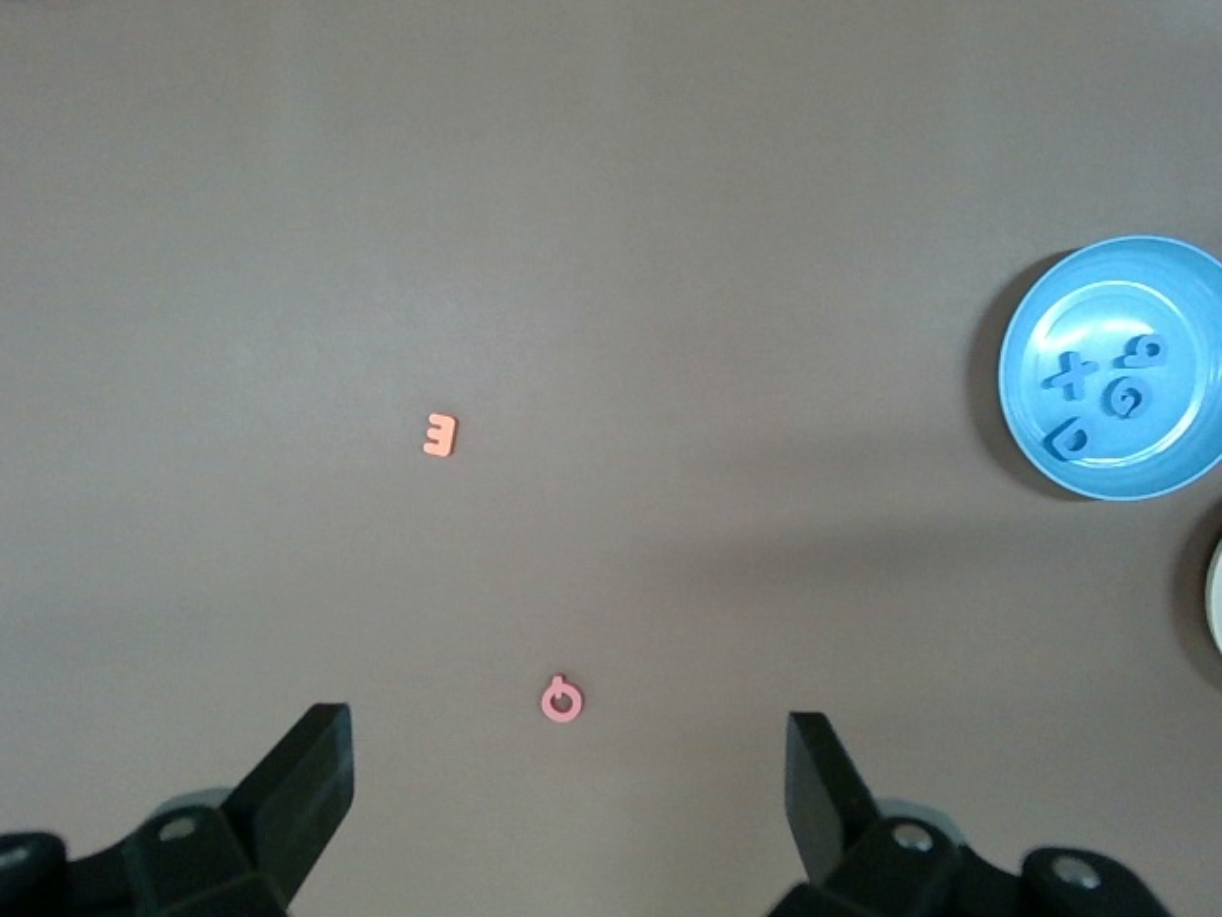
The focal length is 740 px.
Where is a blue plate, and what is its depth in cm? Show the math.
Position in the image: (1110, 377)
Opposite edges: (1110, 241), (1110, 499)
Size in the image = 499 - 241 = 258 px
Real size ~ 19.4 cm
Distance = focal length * real size / size in the image = 740 * 19.4 / 258 = 55.6 cm
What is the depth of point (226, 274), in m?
0.578
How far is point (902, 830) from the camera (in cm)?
10.8
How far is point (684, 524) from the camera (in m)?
0.593
